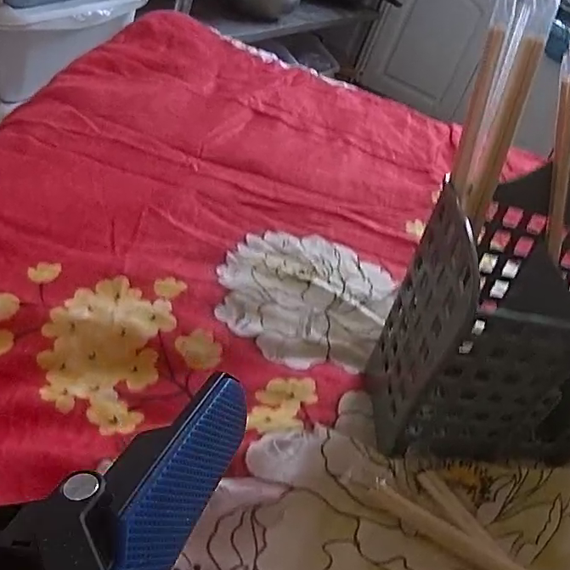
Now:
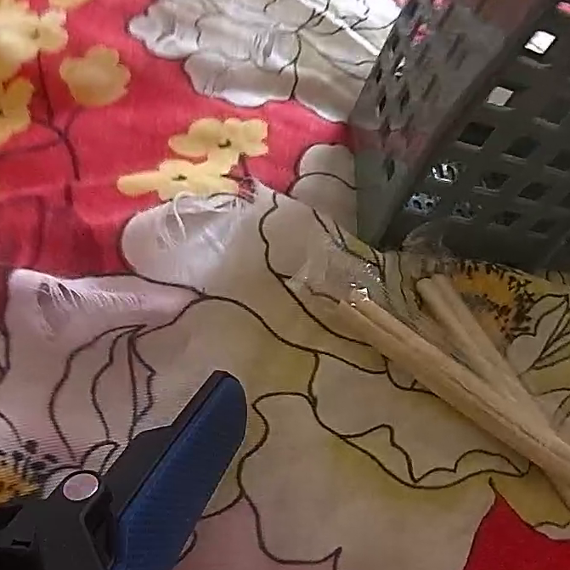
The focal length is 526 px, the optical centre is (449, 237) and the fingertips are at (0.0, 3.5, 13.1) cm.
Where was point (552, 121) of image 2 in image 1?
[482, 381]
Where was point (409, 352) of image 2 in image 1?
[412, 515]
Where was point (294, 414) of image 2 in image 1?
[346, 551]
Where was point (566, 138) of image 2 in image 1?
[493, 388]
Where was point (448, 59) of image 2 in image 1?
[420, 351]
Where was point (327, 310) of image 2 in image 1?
[362, 493]
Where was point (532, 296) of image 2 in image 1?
[491, 477]
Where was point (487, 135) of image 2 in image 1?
[446, 392]
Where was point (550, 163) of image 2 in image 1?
[487, 400]
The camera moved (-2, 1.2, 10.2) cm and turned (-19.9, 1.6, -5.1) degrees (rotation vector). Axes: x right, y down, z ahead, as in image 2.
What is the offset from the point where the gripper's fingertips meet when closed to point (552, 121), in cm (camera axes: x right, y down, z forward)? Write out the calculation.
Match in image 1: (482, 381)
Lens distortion: small
Corrected for the turn = (482, 381) rotated by (19.9, -1.6, 5.1) degrees = (462, 197)
Shift in x = 462 - 552 = -90 px
Pixels from centre = 462 - 449 = 13 px
Depth = (focal length * move right - pixels from centre * move ahead) / shift = (526 * (-2) - 13 * 10.2) / (-90) = (-1052 - 132.6) / (-90) = -1184.6 / (-90) = 13.2 cm
Right of the camera = (x - centre x) * depth / focal length = (552 - 449) * 13.2 / 526 = 2.6 cm
Down from the camera = (y - centre y) * depth / focal length = (121 - 237) * 13.2 / 526 = -2.9 cm
From the fingertips = (right, down, depth) - fingertips = (2.6, -2.9, 13.2) - (0.0, 3.5, 13.1) = (2.6, -6.4, 0.1) cm
Between the fingers? no
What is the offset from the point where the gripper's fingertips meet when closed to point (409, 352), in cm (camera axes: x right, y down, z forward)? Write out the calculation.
Match in image 1: (412, 515)
Lens distortion: too large to triangulate
Estimated depth: about 13.2 cm
Right of the camera = (x - centre x) * depth / focal length = (409 - 449) * 13.2 / 526 = -1.0 cm
Down from the camera = (y - centre y) * depth / focal length = (352 - 237) * 13.2 / 526 = 2.9 cm
From the fingertips = (right, down, depth) - fingertips = (-1.0, 2.9, 13.2) - (0.0, 3.5, 13.1) = (-1.0, -0.6, 0.1) cm
Between the fingers? yes
